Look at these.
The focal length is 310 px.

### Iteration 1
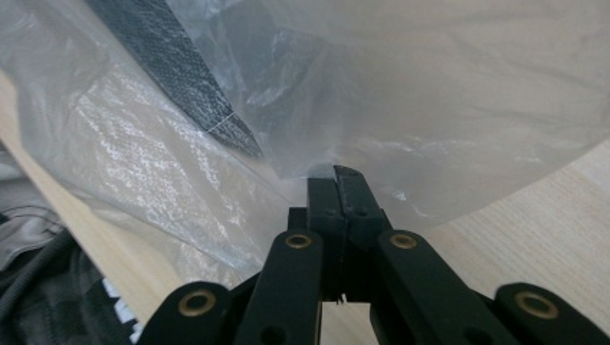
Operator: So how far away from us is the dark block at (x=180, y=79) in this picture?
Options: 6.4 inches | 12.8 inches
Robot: 6.4 inches
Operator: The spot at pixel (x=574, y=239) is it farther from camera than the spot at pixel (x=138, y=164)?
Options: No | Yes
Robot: No
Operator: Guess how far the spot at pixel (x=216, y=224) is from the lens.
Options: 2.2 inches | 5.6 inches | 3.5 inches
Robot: 5.6 inches

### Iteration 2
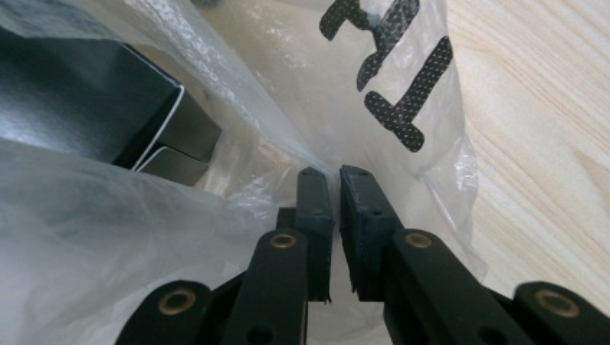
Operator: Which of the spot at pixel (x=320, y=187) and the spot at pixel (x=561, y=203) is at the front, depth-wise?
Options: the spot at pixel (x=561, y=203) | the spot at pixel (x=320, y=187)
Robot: the spot at pixel (x=320, y=187)
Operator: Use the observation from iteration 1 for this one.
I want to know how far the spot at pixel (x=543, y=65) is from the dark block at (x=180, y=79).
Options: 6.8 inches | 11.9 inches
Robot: 6.8 inches
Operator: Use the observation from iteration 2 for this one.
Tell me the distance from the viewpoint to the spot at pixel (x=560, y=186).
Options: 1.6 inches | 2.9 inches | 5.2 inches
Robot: 5.2 inches
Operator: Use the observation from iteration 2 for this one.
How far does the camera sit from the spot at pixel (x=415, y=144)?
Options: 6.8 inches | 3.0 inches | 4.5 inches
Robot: 4.5 inches
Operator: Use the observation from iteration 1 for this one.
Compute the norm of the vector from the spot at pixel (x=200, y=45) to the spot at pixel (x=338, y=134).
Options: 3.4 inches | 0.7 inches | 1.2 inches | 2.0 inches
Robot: 3.4 inches
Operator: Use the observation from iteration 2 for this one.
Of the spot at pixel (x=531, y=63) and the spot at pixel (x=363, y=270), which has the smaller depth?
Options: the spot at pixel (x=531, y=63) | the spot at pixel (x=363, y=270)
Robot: the spot at pixel (x=363, y=270)
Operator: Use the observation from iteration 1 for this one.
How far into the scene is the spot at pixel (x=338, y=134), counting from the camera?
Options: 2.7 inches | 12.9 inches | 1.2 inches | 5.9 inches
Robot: 5.9 inches
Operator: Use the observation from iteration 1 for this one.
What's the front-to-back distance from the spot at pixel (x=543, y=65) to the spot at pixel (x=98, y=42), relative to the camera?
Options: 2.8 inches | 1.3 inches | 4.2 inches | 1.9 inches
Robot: 1.3 inches
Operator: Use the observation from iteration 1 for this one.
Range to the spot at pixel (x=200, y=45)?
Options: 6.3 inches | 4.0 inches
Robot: 6.3 inches
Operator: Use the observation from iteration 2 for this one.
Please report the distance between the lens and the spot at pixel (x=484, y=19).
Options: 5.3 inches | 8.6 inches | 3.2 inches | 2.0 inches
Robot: 5.3 inches
